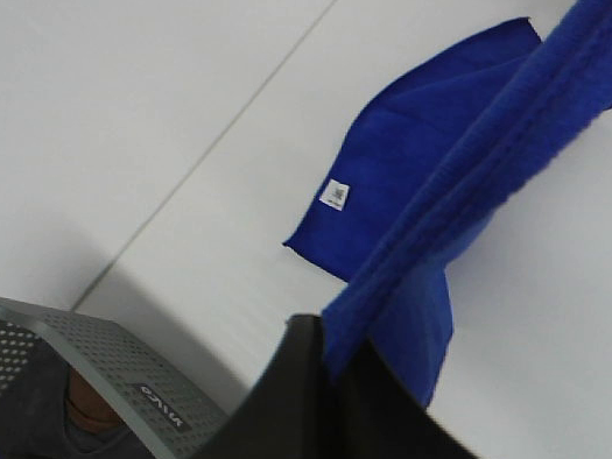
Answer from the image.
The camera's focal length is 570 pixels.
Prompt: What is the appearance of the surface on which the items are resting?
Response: The items are resting on a plain, white, flat surface.

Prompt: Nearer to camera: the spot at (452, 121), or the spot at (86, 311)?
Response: the spot at (452, 121)

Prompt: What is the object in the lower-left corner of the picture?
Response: It is a grey basket or bin with small perforations in its side.

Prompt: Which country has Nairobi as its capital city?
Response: Nairobi is the capital city of Kenya.

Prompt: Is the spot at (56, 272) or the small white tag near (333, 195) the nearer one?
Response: the small white tag near (333, 195)

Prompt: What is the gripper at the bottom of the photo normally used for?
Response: A gripper is normally used for grasping, holding and moving objects.

